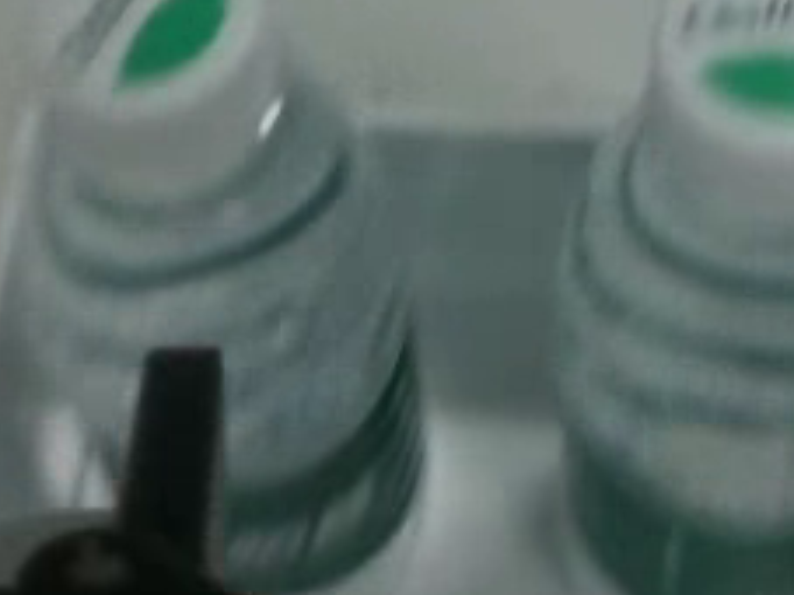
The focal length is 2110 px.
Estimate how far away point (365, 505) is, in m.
0.349
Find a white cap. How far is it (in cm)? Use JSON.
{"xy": [162, 50], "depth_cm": 26.6}
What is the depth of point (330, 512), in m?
0.342
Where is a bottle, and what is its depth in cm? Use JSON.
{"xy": [760, 320], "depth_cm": 29.1}
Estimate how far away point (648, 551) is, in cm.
34.1
